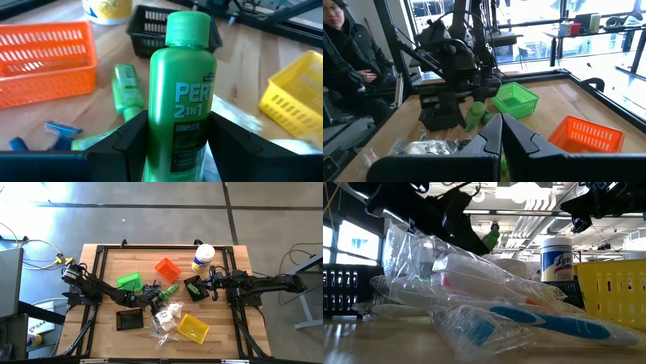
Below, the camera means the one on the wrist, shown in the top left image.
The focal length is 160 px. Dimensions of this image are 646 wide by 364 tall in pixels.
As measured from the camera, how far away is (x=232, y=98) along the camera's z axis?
10.48 inches

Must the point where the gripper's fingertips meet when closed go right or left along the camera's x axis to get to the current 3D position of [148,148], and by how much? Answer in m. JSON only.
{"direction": "left", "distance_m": 0.018}

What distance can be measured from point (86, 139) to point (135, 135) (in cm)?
12.1

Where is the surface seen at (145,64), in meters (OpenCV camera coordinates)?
(-0.031, -0.050, 0.294)

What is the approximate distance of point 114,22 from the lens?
359mm

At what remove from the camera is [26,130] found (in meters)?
0.190

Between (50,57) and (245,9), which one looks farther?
(245,9)

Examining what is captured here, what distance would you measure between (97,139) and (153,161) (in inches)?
3.91

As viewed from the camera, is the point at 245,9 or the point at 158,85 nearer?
the point at 158,85

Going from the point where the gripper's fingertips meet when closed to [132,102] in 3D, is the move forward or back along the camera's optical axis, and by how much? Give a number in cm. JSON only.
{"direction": "forward", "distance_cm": 9.8}

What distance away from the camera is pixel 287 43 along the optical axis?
42.1 cm

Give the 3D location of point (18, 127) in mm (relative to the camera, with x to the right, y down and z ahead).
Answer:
(-170, 42, 191)

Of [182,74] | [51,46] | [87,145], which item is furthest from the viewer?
[51,46]

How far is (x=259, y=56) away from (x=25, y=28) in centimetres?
43.4

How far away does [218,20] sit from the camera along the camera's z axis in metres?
0.464

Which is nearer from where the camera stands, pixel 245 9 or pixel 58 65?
pixel 58 65

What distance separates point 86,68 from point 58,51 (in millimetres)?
119

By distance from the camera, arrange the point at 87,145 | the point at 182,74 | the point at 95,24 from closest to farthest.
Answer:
the point at 182,74, the point at 87,145, the point at 95,24

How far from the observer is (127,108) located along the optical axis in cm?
20.3

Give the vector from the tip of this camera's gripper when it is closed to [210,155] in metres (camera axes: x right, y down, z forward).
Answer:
(0.045, 0.053, 0.079)

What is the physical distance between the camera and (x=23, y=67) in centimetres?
25.1

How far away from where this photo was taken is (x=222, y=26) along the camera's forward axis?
17.23 inches

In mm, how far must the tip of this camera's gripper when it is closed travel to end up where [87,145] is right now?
106

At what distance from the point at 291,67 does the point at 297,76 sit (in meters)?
0.070

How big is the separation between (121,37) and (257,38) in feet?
1.114

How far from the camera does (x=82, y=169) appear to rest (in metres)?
0.035

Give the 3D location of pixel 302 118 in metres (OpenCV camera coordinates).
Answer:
(0.175, 0.033, 0.203)
